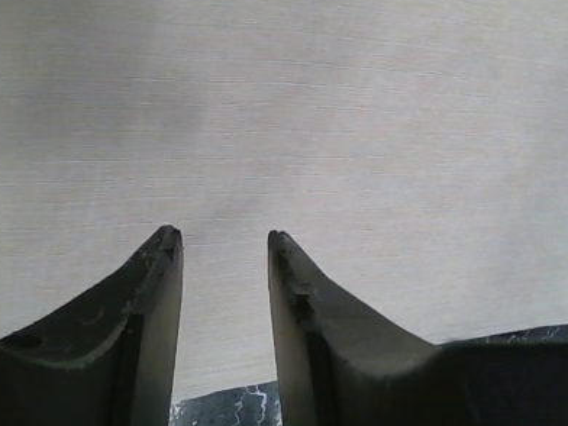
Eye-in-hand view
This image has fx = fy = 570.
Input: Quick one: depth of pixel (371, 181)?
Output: 0.233 m
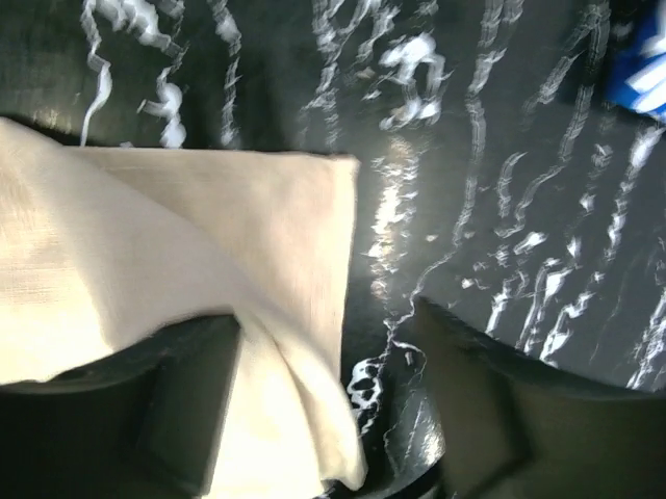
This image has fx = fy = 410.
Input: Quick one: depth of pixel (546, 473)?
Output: 0.062 m
